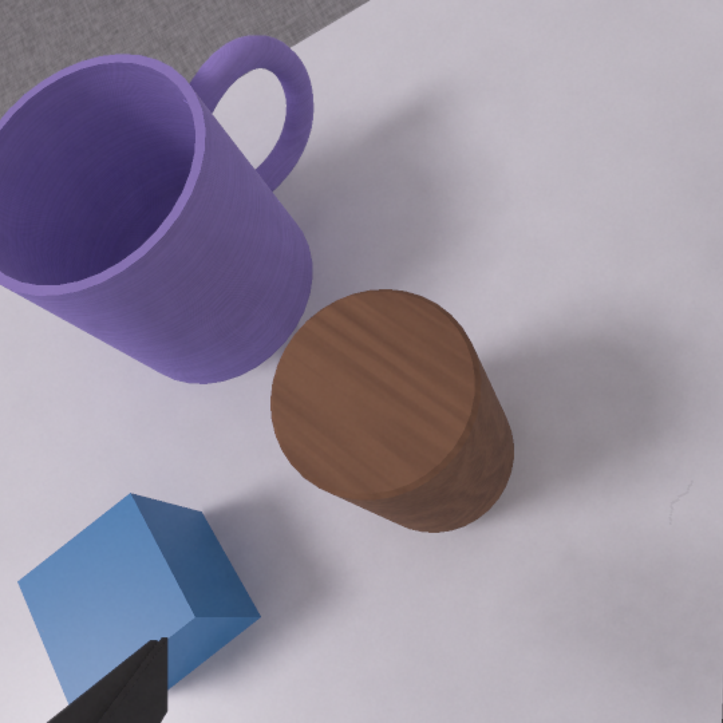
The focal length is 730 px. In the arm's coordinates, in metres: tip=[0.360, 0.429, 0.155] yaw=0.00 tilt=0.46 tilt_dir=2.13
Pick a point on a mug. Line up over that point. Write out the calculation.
Mug: at (119, 184)
Spot straight below the gripper: (498, 657)
Error right in the image ≈ -0.128 m
Error up in the image ≈ 0.158 m
Image right, in the arm's axes = (cos(yaw), sin(yaw)) = (cos(0.00), sin(0.00)) = (1.000, 0.000)
Image up, in the arm's axes = (-sin(yaw), cos(yaw)) = (0.000, 1.000)
Move = error right × image right + error up × image up = -0.128 × (1.000, 0.000) + 0.158 × (0.000, 1.000) = (-0.128, 0.158) m
Goal = tip + move = (0.360, 0.429) + (-0.128, 0.158) = (0.232, 0.587) m
Distance to move = √((-0.128)² + 0.158²) = 0.203 m
Lined up to begin with (within 0.02 m)? 0.203 ≥ 0.02, so no
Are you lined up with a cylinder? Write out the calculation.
Cylinder: at (392, 411)
Spot straight below the gripper: (498, 657)
Error right in the image ≈ -0.013 m
Error up in the image ≈ 0.056 m
Image right, in the arm's axes = (cos(yaw), sin(yaw)) = (cos(0.00), sin(0.00)) = (1.000, 0.000)
Image up, in the arm's axes = (-sin(yaw), cos(yaw)) = (0.000, 1.000)
Move = error right × image right + error up × image up = -0.013 × (1.000, 0.000) + 0.056 × (0.000, 1.000) = (-0.013, 0.056) m
Goal = tip + move = (0.360, 0.429) + (-0.013, 0.056) = (0.347, 0.485) m
Distance to move = √((-0.013)² + 0.056²) = 0.057 m
Lined up (within 0.02 m)? 0.057 ≥ 0.02, so no
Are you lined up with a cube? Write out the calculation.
Cube: at (135, 593)
Spot straight below the gripper: (498, 657)
Error right in the image ≈ -0.095 m
Error up in the image ≈ 0.016 m
Image right, in the arm's axes = (cos(yaw), sin(yaw)) = (cos(0.00), sin(0.00)) = (1.000, 0.000)
Image up, in the arm's axes = (-sin(yaw), cos(yaw)) = (0.000, 1.000)
Move = error right × image right + error up × image up = -0.095 × (1.000, 0.000) + 0.016 × (0.000, 1.000) = (-0.095, 0.016) m
Goal = tip + move = (0.360, 0.429) + (-0.095, 0.016) = (0.265, 0.445) m
Distance to move = √((-0.095)² + 0.016²) = 0.096 m
Lined up (within 0.02 m)? 0.096 ≥ 0.02, so no
